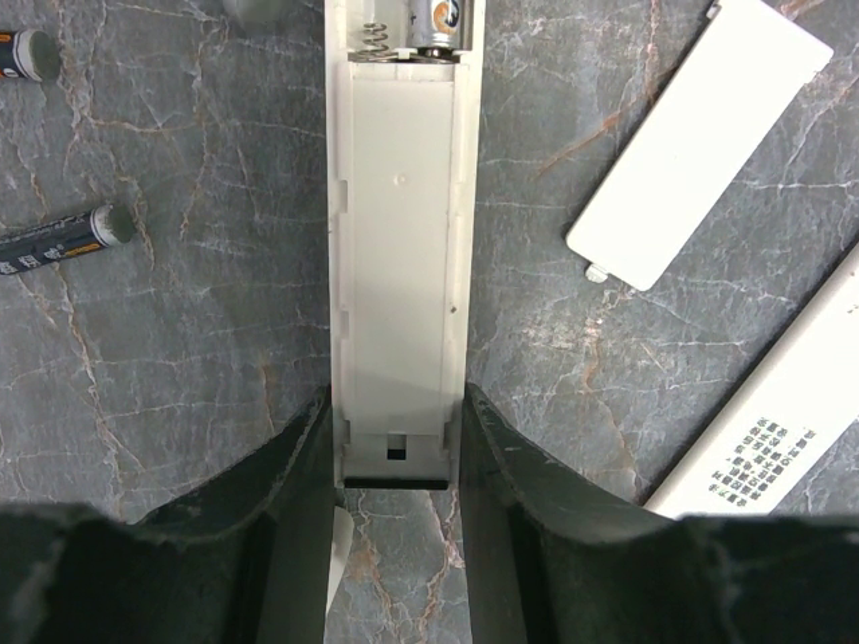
- How far ahead of the fingertips is the long white printed bar located at 753,61, measured along the gripper's pointing direction, in meters? Number only.
= 0.037
- How far do the fingertips need to slide left or right to match up with the long white printed bar located at 753,61, in meters? Number only. Count right as positive.
= +0.074
